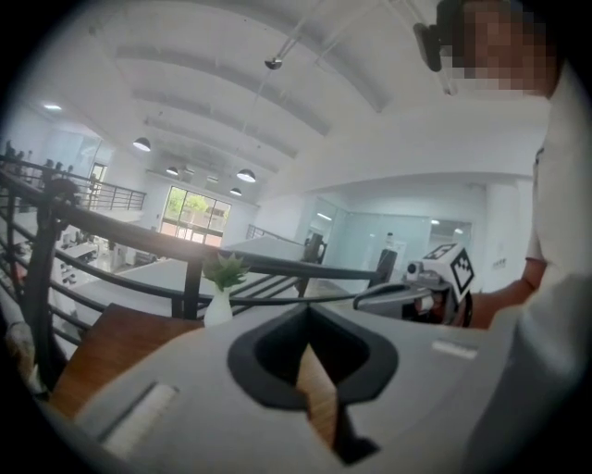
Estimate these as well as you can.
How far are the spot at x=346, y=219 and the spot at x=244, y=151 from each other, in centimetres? around 448 cm
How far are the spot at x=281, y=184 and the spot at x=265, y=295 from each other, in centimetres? around 366 cm
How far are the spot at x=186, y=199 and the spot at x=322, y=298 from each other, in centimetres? around 737 cm
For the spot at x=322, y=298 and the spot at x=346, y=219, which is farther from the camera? the spot at x=346, y=219
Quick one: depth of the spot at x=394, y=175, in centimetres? around 149 cm
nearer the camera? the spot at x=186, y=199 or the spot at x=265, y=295 the spot at x=265, y=295
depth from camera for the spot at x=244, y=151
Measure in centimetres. around 451 cm
